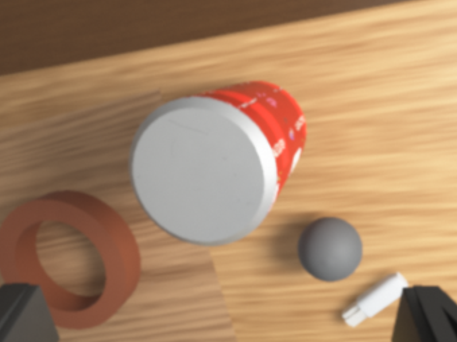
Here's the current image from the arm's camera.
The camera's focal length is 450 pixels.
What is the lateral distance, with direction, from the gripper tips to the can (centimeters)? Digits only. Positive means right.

-1.3

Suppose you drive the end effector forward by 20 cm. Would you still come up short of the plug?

no

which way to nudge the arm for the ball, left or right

right

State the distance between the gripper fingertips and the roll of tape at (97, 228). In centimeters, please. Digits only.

25.5

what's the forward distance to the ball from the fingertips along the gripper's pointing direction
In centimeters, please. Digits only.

14.9

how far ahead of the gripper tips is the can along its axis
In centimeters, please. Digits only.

9.8

